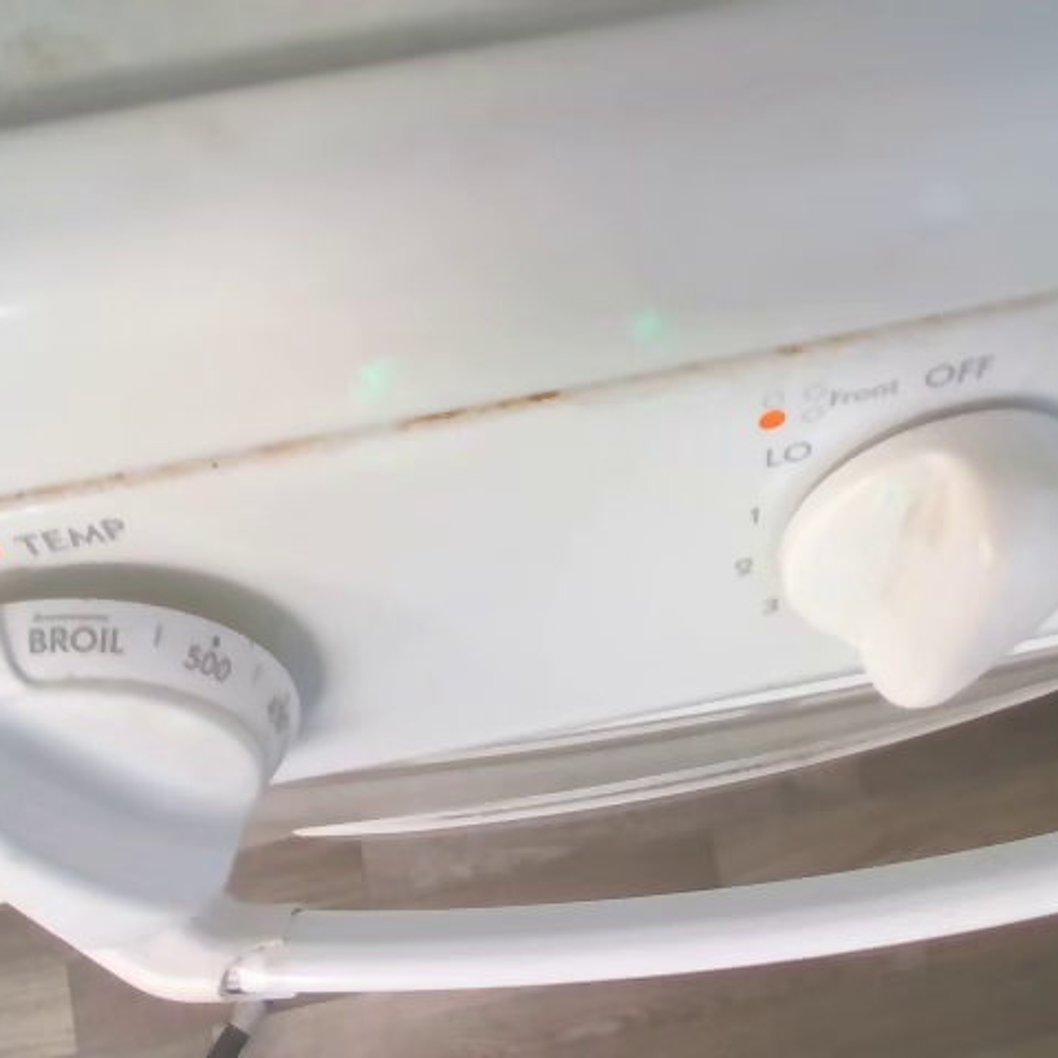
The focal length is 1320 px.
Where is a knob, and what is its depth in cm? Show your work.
Location: (935, 549)
Endpoints: (865, 449), (1039, 624)
Size in the image = sqrt((1039 - 865)^2 + (624 - 449)^2) = 247 px
Physical size: about 3.6 cm
Depth = focal length * physical size / size in the image = 1320 * 3.6 / 247 = 19.2 cm
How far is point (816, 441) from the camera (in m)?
0.19
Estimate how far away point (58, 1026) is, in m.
1.02
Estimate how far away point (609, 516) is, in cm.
19.1
